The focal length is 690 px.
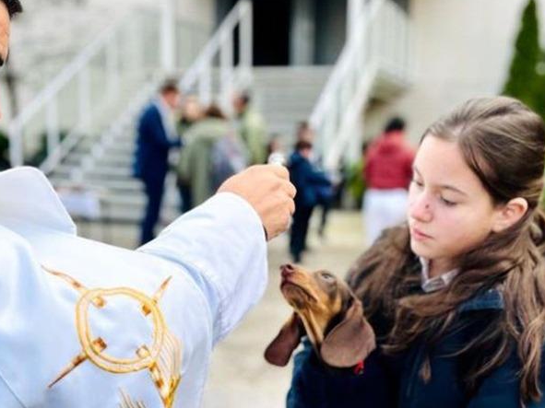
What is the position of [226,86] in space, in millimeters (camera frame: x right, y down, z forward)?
(-865, -2214, 12848)

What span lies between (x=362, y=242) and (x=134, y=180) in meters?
3.59

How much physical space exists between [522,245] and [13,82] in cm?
1253

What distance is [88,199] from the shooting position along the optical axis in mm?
7636

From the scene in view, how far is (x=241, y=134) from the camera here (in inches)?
319

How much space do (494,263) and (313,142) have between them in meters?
8.06

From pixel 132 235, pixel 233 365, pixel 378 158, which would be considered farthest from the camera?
pixel 132 235

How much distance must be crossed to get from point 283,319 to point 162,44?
8.45 metres

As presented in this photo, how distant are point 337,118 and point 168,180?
3.20 metres

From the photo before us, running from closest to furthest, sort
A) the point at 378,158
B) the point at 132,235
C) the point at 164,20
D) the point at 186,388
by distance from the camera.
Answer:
the point at 186,388, the point at 378,158, the point at 132,235, the point at 164,20

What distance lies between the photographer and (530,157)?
1.46 metres

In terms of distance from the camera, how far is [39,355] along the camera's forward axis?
0.72 meters

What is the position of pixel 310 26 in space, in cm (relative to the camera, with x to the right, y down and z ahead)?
(82, -385, 1480)

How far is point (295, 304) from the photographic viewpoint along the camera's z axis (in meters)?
1.38

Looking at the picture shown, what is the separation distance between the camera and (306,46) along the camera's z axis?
14693 mm

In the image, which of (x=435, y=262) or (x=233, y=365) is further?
(x=233, y=365)

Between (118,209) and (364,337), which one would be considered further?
(118,209)

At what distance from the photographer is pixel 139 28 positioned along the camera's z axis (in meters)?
12.8

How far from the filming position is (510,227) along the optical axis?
1482 mm

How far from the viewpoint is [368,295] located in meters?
1.61

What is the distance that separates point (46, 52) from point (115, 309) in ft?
49.1

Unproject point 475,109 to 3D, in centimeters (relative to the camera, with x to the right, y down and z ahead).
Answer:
(43, -20, 148)

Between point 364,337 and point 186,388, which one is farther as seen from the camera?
point 364,337
